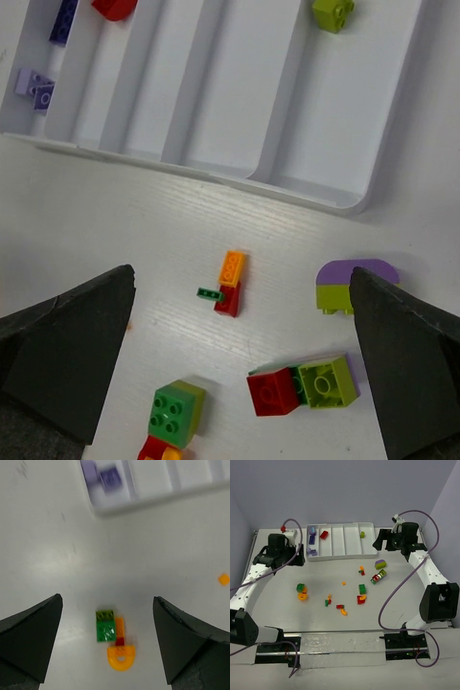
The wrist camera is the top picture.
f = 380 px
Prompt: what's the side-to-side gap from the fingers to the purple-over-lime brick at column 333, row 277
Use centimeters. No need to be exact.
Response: 7 centimeters right.

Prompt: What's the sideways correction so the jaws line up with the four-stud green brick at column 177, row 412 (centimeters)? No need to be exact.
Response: 6 centimeters left.

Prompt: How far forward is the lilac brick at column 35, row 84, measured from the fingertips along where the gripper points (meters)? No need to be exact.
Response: 0.34 meters.

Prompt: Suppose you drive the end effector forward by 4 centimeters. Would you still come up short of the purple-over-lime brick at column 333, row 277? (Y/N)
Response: Y.

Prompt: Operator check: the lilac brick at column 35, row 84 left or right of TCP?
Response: Left.

